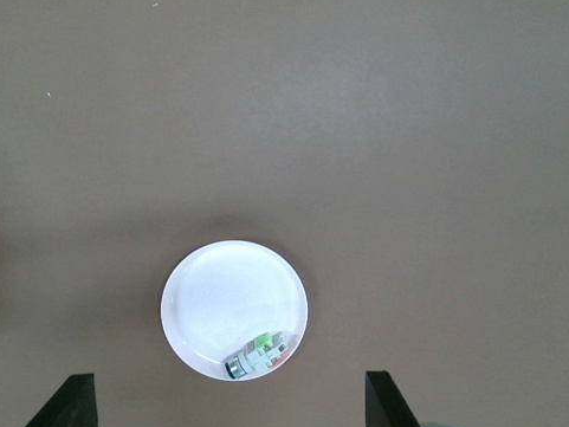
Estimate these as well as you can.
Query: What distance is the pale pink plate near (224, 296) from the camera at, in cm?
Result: It's about 58.1 centimeters away.
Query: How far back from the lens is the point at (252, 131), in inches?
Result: Looks like 22.0 inches.
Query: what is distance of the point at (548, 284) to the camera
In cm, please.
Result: Estimated at 61.1 centimeters.
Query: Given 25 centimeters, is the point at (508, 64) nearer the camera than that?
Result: no
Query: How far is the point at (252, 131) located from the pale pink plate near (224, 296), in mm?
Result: It comes to 210 millimeters.
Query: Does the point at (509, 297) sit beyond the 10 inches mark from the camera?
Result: yes
